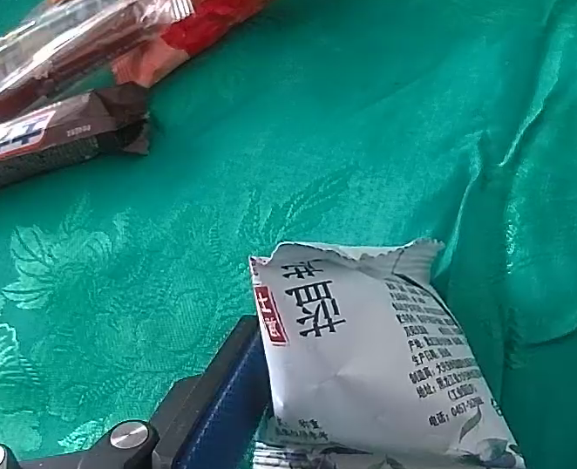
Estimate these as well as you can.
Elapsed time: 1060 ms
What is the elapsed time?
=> The elapsed time is 1060 ms.
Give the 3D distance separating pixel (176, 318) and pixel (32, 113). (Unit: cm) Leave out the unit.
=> 10.0
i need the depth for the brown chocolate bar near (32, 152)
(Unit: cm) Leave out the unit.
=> 17.4
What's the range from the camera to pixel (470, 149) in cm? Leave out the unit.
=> 14.7
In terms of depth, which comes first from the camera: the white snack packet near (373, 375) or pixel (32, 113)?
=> white snack packet near (373, 375)
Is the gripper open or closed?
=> I can't tell for sure, because only part of the gripper is in view and the white packet hides its end.
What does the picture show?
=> A white packet with dark Chinese print sits by a black and blue gripper part on a shiny green floral cloth, with a brown wrapper and a clear and red package at the upper left.
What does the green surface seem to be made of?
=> It seems to be made of shiny, satin-like fabric with a woven floral pattern.
